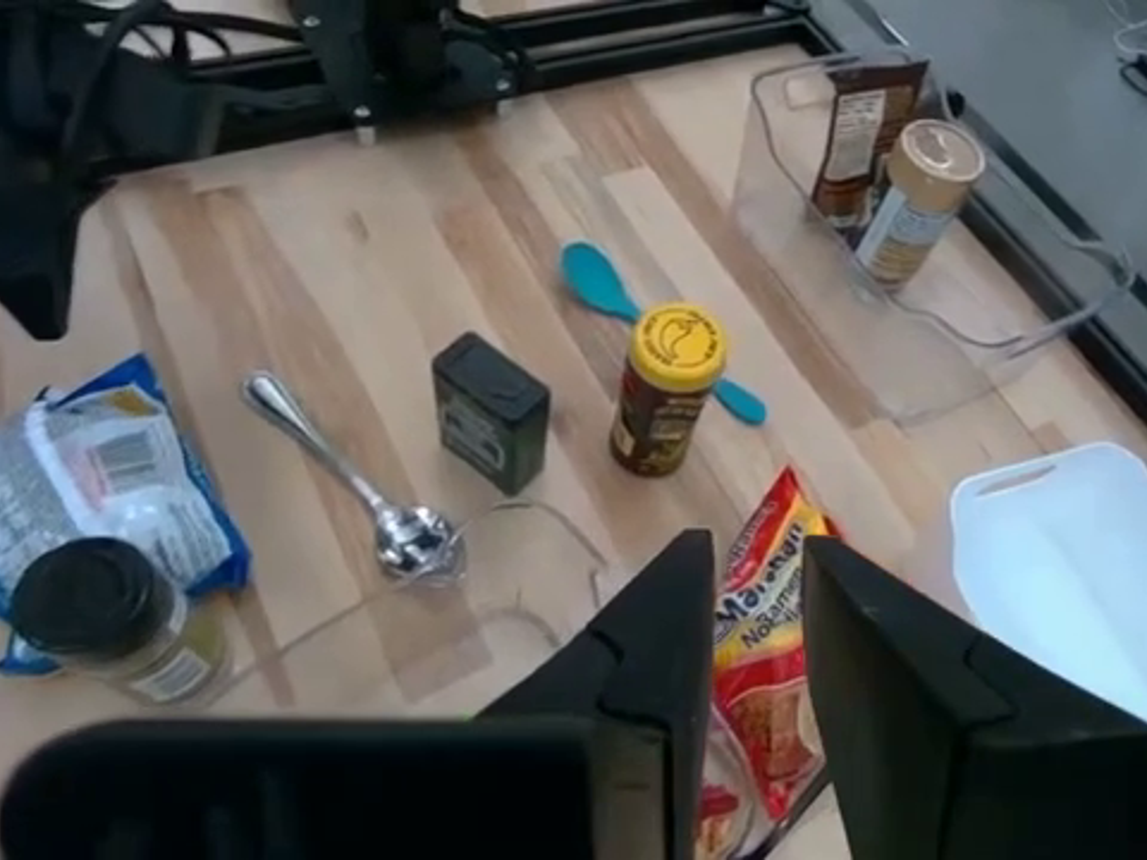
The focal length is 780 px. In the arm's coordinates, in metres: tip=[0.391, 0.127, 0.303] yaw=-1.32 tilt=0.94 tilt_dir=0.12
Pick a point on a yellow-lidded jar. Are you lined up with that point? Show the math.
Yellow-lidded jar: pixel (675, 366)
Where the gripper would land, going straight down: (596, 821)
Error right in the picture ≈ 0.017 m
Error up in the picture ≈ 0.192 m
Picture right, in the arm's axes = (cos(yaw), sin(yaw)) = (cos(-1.32), sin(-1.32)) = (0.248, -0.969)
Picture up, in the arm's axes = (-sin(yaw), cos(yaw)) = (0.969, 0.248)
Move = error right * picture right + error up * picture up = 0.017 * (0.248, -0.969) + 0.192 * (0.969, 0.248) = (0.190, 0.031) m
New position = tip + move = (0.391, 0.127) + (0.190, 0.031) = (0.581, 0.158) m
Length of the move = sqrt(0.190^2 + 0.031^2) = 0.193 m
Lined up (within 0.02 m)? 0.193 >= 0.02, so no
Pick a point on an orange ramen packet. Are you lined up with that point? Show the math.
Orange ramen packet: pixel (761, 691)
Where the gripper would land, going straight down: (596, 821)
Error right in the picture ≈ 0.073 m
Error up in the picture ≈ 0.055 m
Picture right, in the arm's axes = (cos(yaw), sin(yaw)) = (cos(-1.32), sin(-1.32)) = (0.248, -0.969)
Picture up, in the arm's axes = (-sin(yaw), cos(yaw)) = (0.969, 0.248)
Move = error right * picture right + error up * picture up = 0.073 * (0.248, -0.969) + 0.055 * (0.969, 0.248) = (0.071, -0.057) m
New position = tip + move = (0.391, 0.127) + (0.071, -0.057) = (0.462, 0.070) m
Length of the move = sqrt(0.071^2 + (-0.057)^2) = 0.091 m
Lined up (within 0.02 m)? 0.091 >= 0.02, so no
